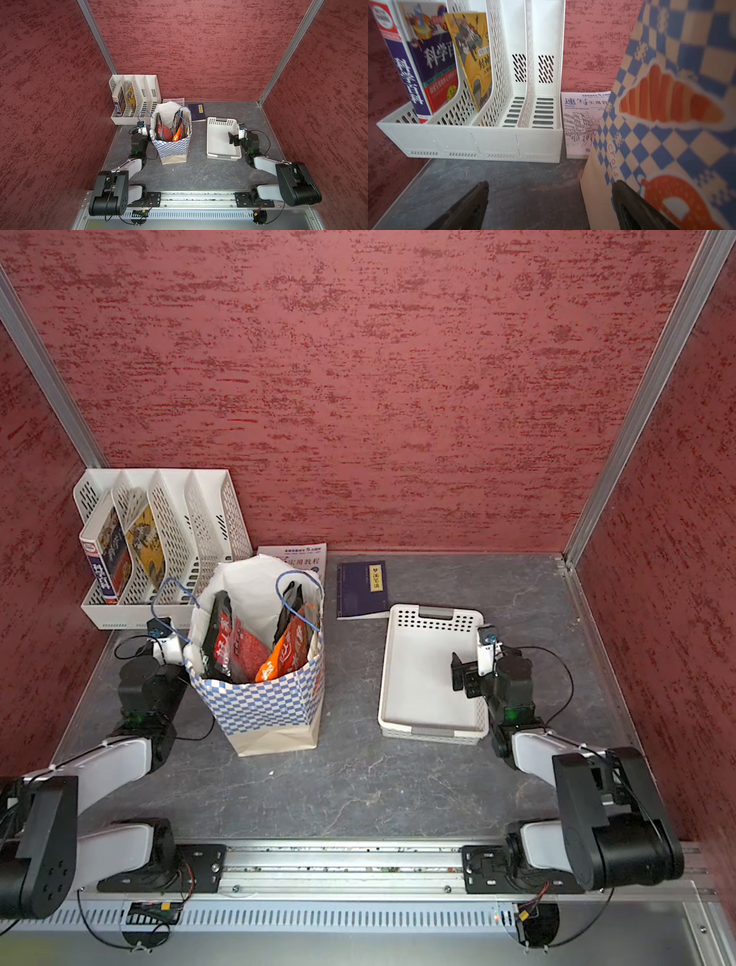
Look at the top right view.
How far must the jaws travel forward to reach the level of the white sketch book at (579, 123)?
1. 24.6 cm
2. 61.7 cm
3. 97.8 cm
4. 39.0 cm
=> 1
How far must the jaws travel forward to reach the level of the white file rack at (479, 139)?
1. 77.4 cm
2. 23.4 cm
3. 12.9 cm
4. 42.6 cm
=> 3
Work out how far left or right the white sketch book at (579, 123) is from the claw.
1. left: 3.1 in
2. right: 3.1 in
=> 2
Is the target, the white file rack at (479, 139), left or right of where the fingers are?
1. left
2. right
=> 1
